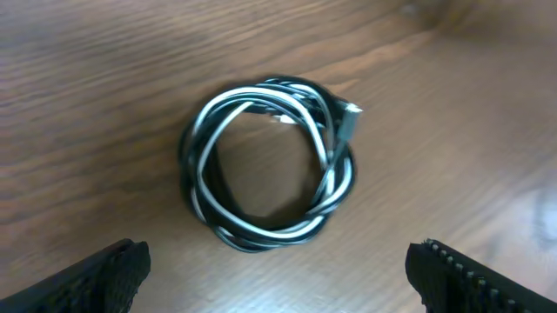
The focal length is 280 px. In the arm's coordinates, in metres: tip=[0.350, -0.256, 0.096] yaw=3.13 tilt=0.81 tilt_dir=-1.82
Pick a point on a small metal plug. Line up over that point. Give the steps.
Small metal plug: at (352, 115)
Going straight down, the gripper lands at: (242, 254)
Gap right in the image ≈ 0.067 m
Gap up in the image ≈ 0.094 m
Image right, in the arm's axes = (cos(yaw), sin(yaw)) = (cos(3.13), sin(3.13)) = (-1.000, 0.012)
Image up, in the arm's axes = (-sin(yaw), cos(yaw)) = (-0.012, -1.000)
Move = gap right * image right + gap up * image up = 0.067 * (-1.000, 0.012) + 0.094 * (-0.012, -1.000) = (-0.068, -0.093) m
Target = tip + move = (0.350, -0.256) + (-0.068, -0.093) = (0.282, -0.349) m
Length of the move = sqrt((-0.068)^2 + (-0.093)^2) = 0.115 m
Lined up before moving (within 0.02 m)? 0.115 >= 0.02, so no
